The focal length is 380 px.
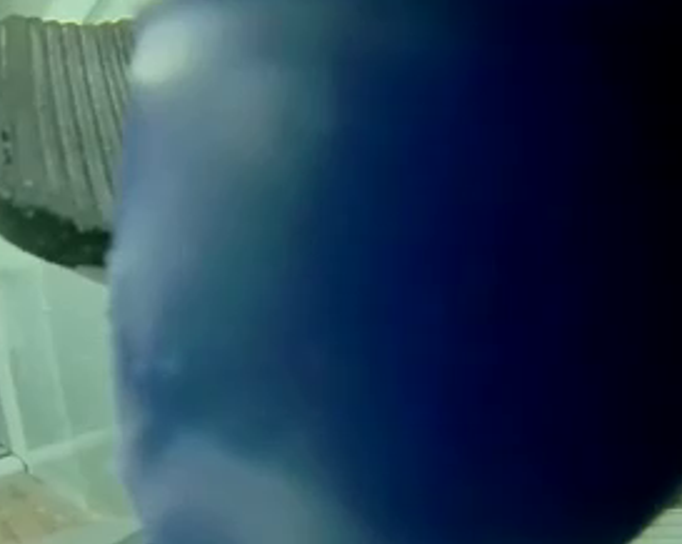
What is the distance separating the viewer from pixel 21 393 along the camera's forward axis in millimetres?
2071

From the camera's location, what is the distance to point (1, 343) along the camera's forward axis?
2249mm

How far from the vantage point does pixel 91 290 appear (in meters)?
1.383

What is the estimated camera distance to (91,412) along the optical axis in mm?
1477
